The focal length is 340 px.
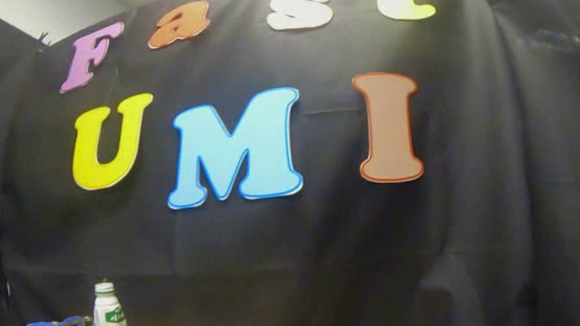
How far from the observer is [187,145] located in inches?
30.59

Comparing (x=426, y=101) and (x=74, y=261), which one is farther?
(x=74, y=261)

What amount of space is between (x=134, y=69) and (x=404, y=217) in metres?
0.874

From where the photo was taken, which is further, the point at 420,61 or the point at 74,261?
the point at 74,261

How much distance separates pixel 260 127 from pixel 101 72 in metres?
0.661

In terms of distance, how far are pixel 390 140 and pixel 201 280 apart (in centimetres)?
50.7

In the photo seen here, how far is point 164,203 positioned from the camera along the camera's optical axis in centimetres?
75.3

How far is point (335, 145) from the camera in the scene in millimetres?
663

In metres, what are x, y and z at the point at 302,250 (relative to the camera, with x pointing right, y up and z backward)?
(0.023, -0.189, -0.630)

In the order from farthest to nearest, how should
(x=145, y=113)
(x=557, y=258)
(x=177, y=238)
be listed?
(x=145, y=113)
(x=177, y=238)
(x=557, y=258)

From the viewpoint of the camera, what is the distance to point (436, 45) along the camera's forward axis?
643 mm

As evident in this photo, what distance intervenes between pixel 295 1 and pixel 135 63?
1.632 feet

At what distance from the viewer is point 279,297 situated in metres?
0.616

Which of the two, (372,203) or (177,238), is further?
(177,238)

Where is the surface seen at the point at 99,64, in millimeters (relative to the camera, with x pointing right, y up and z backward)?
(-637, 425, -987)

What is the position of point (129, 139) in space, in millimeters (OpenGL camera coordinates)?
(-428, 95, -853)

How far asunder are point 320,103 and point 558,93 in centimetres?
49.9

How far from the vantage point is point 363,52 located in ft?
2.262

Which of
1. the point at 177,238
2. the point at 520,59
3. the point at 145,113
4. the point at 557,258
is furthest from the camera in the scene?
the point at 145,113

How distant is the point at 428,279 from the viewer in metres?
0.566

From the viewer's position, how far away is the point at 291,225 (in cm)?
65.0

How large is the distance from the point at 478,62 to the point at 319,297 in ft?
2.039

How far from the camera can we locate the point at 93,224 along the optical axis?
0.814m
